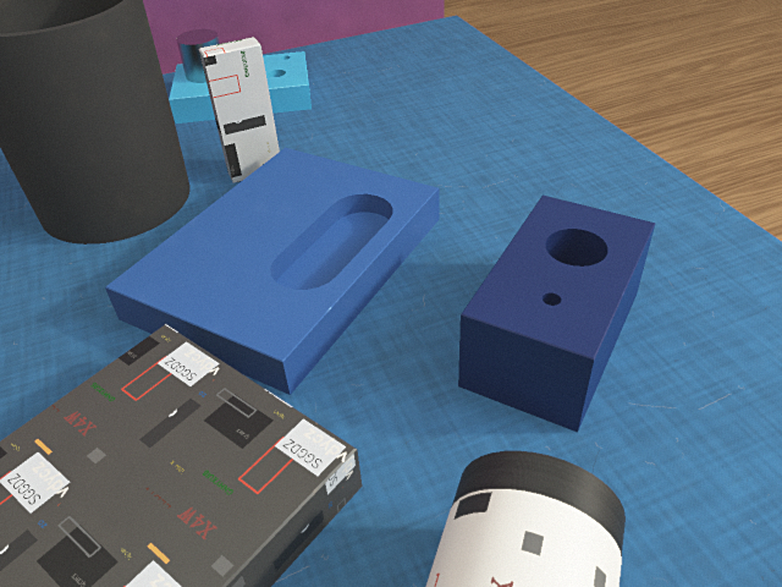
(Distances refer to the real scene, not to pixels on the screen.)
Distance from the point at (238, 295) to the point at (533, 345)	15 centimeters
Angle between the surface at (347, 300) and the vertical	1°
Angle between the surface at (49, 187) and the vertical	2°
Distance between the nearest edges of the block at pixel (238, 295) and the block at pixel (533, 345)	7 centimeters
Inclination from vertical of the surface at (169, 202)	2°
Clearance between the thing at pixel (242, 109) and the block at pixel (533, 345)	19 centimeters
